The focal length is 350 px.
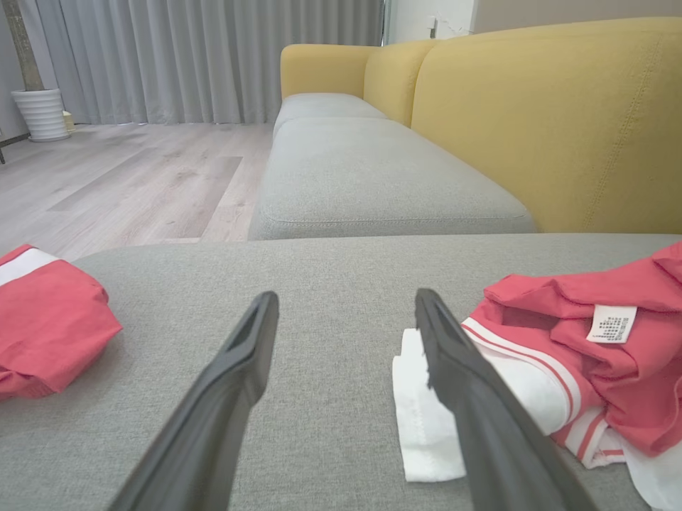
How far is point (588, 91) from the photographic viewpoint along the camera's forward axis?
0.609 metres

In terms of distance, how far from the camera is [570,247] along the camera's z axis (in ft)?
1.464

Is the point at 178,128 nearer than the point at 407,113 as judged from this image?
No

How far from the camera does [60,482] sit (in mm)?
185

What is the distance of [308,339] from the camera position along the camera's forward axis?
0.920 feet

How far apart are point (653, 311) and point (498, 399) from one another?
0.231 m

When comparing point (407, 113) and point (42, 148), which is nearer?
point (407, 113)

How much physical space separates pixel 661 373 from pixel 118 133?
3740mm

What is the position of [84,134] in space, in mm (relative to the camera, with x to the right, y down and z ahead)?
(-2215, -1050, 3000)

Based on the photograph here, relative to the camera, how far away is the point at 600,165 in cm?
59.8

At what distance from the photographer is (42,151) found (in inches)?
96.73

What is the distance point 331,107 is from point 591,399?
1864 millimetres

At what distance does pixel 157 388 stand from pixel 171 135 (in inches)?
128.38

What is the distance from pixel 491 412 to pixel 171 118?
4128mm

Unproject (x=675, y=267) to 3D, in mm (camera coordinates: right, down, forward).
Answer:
(223, 8, 220)

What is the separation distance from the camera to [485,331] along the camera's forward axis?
26.3 centimetres

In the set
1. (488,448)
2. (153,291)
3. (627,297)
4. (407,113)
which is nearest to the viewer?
(488,448)

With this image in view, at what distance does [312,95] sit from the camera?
96.52 inches

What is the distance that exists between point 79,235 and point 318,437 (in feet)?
4.795

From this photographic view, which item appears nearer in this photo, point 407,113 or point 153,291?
point 153,291

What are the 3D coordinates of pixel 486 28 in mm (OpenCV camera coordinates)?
(640, -997, 1527)

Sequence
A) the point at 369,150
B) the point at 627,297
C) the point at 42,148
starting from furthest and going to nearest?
the point at 42,148, the point at 369,150, the point at 627,297

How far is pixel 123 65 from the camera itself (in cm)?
327.2
